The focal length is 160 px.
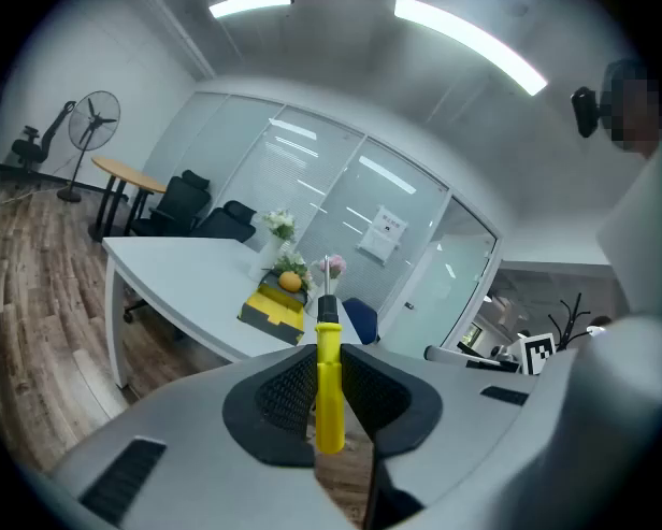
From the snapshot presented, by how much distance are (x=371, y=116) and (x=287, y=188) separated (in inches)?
53.85

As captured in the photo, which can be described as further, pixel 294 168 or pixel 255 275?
pixel 294 168

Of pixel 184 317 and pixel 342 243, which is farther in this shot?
pixel 342 243

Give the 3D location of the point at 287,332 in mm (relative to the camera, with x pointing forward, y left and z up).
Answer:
(432, 123, -193)

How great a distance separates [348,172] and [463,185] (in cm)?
140.3

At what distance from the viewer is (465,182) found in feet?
4.959

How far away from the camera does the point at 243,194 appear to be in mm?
1582

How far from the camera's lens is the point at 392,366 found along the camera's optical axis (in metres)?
0.070

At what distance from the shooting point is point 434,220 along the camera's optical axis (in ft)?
5.038

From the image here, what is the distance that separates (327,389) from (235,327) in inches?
14.75

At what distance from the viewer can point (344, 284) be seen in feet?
5.238

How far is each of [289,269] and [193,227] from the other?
1262 millimetres

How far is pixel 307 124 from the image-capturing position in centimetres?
154.9

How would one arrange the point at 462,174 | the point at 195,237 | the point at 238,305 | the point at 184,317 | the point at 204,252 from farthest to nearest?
the point at 462,174
the point at 195,237
the point at 204,252
the point at 238,305
the point at 184,317

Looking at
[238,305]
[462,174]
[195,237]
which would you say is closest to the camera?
[238,305]

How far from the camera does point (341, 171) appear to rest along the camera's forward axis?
1.544 meters

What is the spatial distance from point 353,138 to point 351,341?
6.453 feet

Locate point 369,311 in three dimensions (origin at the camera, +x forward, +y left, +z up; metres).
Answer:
(1.368, -0.333, -0.404)

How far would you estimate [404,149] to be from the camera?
4.985ft

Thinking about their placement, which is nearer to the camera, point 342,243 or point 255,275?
point 255,275

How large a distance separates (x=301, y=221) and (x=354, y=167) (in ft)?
2.634

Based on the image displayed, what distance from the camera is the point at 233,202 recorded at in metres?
1.374

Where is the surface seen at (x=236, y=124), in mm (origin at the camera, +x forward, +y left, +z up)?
(1558, 1239, 1875)
